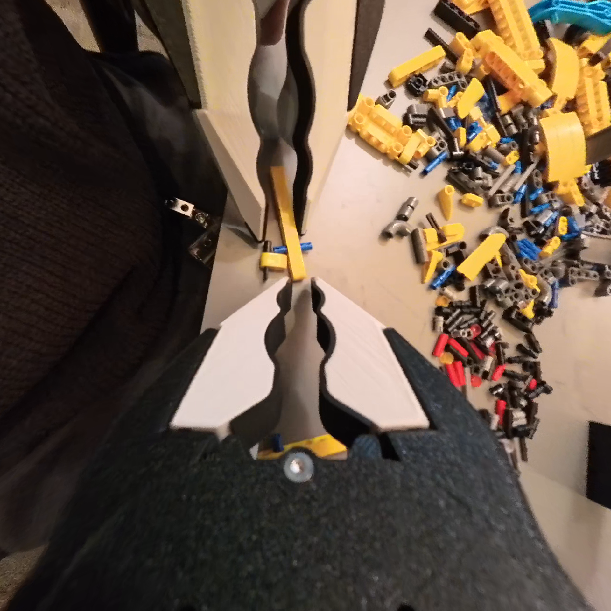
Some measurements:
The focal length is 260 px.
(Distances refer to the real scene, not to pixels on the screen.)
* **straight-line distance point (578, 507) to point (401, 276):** 22cm
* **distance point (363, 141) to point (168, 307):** 19cm
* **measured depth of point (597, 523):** 19cm
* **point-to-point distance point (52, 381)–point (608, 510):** 41cm
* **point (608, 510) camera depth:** 19cm
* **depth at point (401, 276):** 18cm
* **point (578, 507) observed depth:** 19cm
